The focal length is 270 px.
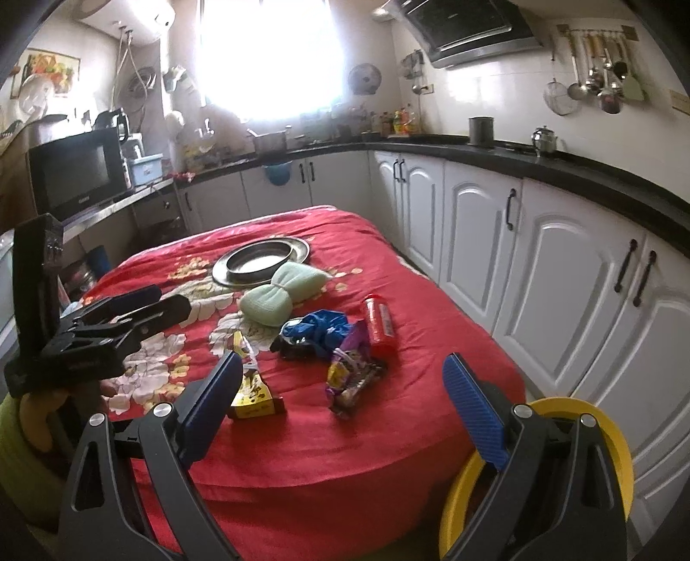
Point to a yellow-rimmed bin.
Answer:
[613, 436]

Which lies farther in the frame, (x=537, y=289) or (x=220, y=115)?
(x=220, y=115)

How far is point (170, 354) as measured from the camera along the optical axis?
310 mm

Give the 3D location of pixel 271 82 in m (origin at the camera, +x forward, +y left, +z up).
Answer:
(1.651, 0.585, 1.658)

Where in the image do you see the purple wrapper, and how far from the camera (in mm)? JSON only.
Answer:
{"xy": [352, 376], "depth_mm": 249}

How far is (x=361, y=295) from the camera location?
38.8 cm

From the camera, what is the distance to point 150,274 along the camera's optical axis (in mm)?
531

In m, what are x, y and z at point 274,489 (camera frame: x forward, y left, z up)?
(0.167, 0.057, -0.173)

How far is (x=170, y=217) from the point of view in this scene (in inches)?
56.54

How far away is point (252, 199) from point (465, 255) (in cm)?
130.7

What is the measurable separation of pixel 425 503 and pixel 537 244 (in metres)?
0.702

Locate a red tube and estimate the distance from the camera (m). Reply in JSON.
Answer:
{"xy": [380, 319], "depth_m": 0.312}

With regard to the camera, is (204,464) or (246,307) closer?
(204,464)

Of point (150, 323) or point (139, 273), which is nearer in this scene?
point (150, 323)

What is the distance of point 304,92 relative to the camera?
5.768 ft

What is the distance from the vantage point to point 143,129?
48.88 inches

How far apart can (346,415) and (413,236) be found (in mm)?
1265

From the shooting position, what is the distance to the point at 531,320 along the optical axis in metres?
0.668

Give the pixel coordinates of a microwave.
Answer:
(78, 173)

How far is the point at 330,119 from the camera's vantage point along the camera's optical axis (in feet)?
6.244

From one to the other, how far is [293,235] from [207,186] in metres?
1.253
